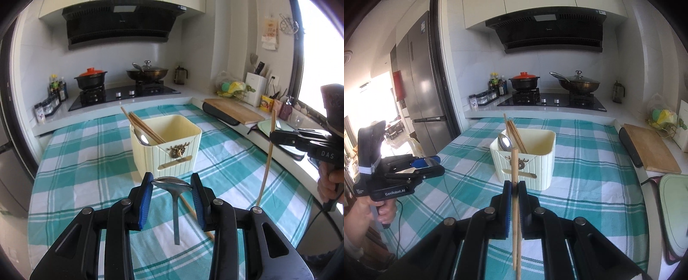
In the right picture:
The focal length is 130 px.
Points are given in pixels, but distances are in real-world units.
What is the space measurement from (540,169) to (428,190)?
397 millimetres

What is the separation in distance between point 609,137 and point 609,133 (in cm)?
5.0

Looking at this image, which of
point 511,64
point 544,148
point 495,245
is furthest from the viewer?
point 511,64

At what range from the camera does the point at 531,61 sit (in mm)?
1052

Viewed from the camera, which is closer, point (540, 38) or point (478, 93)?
point (540, 38)

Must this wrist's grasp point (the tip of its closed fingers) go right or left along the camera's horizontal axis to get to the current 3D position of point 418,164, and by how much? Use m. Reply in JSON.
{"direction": "left", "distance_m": 0.178}

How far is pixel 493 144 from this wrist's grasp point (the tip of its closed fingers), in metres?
0.242

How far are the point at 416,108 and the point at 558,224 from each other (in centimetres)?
161.0

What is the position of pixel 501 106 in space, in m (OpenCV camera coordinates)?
(-0.086, -0.294, 0.892)

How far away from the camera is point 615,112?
626 millimetres

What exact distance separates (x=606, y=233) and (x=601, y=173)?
8.04 inches

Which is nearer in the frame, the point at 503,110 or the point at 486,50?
the point at 503,110

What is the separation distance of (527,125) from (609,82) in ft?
3.060

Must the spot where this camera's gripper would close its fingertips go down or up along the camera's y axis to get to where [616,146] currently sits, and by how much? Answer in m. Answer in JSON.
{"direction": "up", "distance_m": 0.047}

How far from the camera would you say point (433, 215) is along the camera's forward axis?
30.3cm

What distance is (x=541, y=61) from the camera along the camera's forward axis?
3.345 ft

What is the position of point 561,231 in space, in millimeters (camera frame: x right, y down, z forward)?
(27, 46, 60)

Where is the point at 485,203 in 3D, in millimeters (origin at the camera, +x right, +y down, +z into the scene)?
(-80, 150, 338)

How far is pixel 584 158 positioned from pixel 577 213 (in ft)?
0.740

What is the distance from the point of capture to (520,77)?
882 mm

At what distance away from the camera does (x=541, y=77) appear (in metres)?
1.111

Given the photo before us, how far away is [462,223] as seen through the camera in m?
0.070

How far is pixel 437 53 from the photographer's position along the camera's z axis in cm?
62.7

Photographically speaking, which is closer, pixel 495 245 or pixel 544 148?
pixel 495 245

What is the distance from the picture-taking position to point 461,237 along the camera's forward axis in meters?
0.064

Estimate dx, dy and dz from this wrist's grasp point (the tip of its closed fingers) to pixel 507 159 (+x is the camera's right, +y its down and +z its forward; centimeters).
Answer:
(-1.9, -1.1, 19.7)

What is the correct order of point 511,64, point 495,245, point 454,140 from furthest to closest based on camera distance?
point 511,64, point 454,140, point 495,245
